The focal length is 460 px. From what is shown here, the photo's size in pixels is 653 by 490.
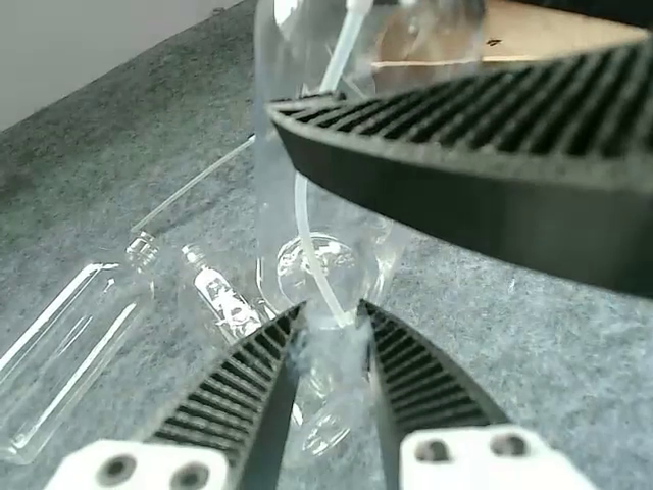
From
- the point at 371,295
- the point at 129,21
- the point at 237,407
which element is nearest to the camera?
the point at 237,407

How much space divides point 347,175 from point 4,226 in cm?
32.7

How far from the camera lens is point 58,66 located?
1.290 ft

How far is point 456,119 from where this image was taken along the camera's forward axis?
60 mm

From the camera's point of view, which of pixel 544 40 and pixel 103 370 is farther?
pixel 544 40

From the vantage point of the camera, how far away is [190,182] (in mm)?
297

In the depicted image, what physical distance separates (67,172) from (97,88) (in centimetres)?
10.2

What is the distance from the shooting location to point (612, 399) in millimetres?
170

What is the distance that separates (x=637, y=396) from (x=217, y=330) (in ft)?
0.582

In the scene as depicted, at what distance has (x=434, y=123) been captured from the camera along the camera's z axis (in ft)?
0.204

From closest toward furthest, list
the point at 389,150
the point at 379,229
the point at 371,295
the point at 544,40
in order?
the point at 389,150
the point at 371,295
the point at 379,229
the point at 544,40

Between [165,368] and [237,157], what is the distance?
143 millimetres

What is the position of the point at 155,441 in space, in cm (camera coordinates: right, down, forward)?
(-3.0, 3.4, 8.1)

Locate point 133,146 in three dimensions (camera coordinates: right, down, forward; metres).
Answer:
(-0.140, -0.071, 0.334)

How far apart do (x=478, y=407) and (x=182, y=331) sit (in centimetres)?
17.5

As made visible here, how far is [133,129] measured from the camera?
0.348 meters

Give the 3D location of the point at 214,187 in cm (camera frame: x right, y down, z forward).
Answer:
(-7.1, -3.6, 28.9)

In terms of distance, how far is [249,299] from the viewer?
23.2cm

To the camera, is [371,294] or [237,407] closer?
[237,407]

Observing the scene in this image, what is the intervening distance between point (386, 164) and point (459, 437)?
1.89 inches

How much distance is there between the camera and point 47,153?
35.2cm

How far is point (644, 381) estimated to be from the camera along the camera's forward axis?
172 millimetres

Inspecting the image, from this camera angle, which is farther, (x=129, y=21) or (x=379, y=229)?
(x=129, y=21)
